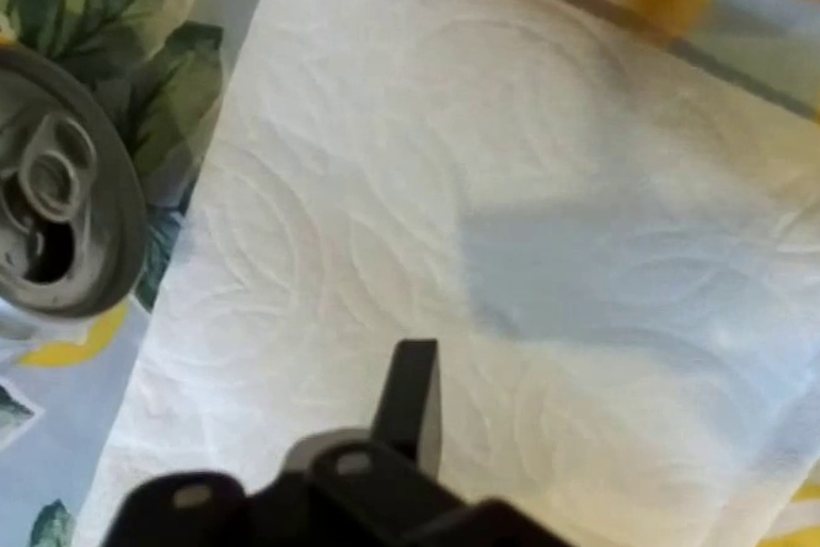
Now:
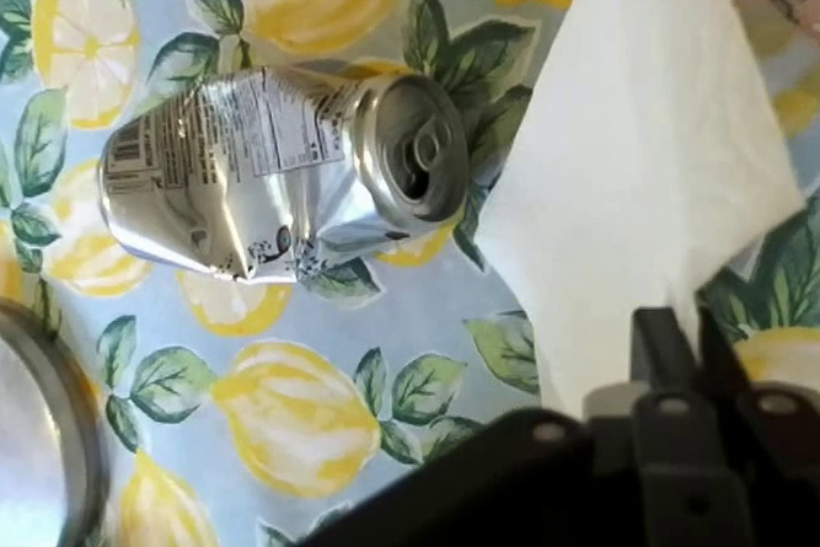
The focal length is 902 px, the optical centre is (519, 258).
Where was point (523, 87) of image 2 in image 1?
[196, 27]
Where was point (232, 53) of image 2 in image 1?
out of view
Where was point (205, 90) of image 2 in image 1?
out of view
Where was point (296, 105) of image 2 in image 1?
out of view
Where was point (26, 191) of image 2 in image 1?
out of view
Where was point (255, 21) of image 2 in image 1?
out of view
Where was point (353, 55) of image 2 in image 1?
out of view
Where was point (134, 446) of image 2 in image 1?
out of view
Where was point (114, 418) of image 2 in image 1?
out of view
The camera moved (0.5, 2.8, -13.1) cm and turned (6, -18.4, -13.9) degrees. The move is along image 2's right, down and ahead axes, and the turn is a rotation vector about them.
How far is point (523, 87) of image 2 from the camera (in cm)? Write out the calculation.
Match in image 1: (196, 27)
Lens distortion: small
Corrected for the turn = (196, 27) rotated by (-6, 18.4, 13.9) degrees = (548, 102)
Shift in x = 548 - 523 = 25 px
Pixels from centre = 548 - 519 = 29 px
Depth = (focal length * move right - pixels from centre * move ahead) / shift = (902 * 0.5 - 29 * (-13.1)) / 25 = (451 - (-379.9)) / 25 = 830.9 / 25 = 33.2 cm
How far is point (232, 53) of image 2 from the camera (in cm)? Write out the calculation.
Match in image 1: out of view, so can't triangulate
Depth ≈ 39.1 cm
